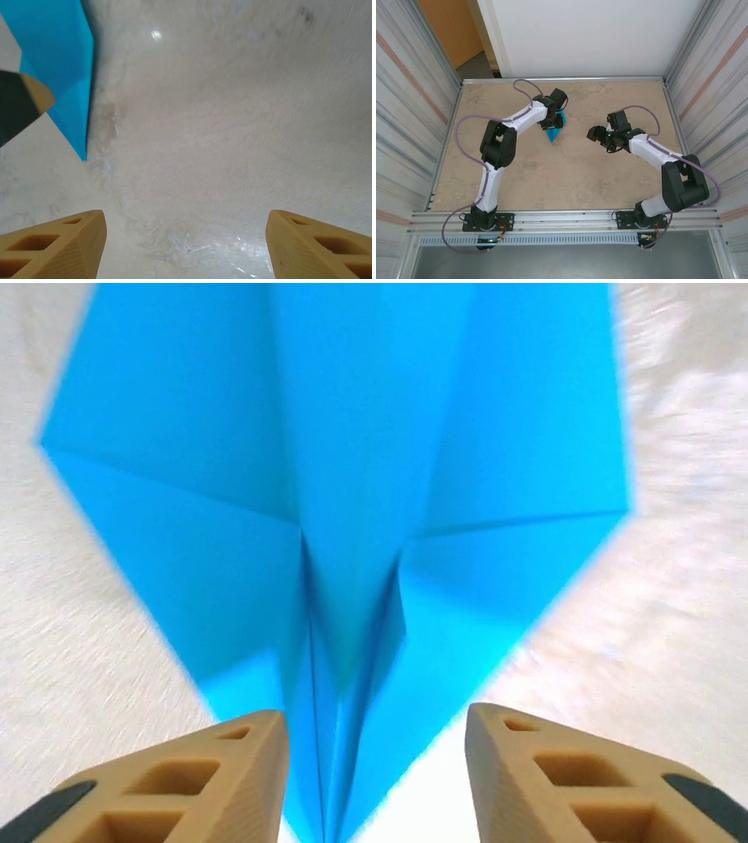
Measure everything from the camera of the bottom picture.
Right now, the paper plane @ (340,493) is 0.054 meters from the gripper tips.
